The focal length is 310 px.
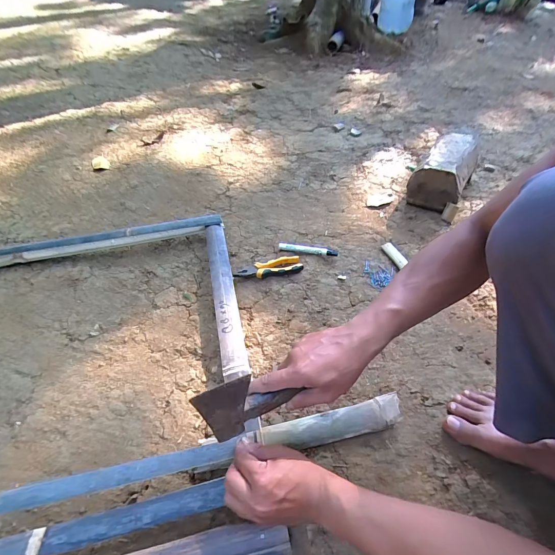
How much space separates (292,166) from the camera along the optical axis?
1.063m

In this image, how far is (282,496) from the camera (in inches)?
13.65

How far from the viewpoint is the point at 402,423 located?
0.479 meters

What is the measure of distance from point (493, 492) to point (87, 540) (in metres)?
0.520

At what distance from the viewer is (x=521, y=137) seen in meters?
1.251

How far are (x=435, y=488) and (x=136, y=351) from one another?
1.757 feet

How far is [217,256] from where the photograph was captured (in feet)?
2.287

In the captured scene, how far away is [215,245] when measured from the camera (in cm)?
72.3

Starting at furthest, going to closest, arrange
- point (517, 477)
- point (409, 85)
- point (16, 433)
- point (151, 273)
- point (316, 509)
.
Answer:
point (409, 85), point (151, 273), point (16, 433), point (517, 477), point (316, 509)

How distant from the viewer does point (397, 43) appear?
7.413 feet

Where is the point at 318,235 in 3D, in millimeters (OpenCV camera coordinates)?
(106, -109, 812)

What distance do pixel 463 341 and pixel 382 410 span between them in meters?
0.259

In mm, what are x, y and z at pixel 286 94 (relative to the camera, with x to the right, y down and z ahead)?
(44, -917, 1578)

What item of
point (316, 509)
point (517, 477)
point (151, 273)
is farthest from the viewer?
point (151, 273)

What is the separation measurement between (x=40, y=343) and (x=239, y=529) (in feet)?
1.658

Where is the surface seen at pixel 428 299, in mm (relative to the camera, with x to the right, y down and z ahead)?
(190, 28, 394)

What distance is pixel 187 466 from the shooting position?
0.419 m

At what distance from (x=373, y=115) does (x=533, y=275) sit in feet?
4.484

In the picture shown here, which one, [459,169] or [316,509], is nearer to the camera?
[316,509]

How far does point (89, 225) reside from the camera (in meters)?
0.868

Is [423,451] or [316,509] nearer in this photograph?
[316,509]

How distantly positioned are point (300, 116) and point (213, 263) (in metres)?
0.984
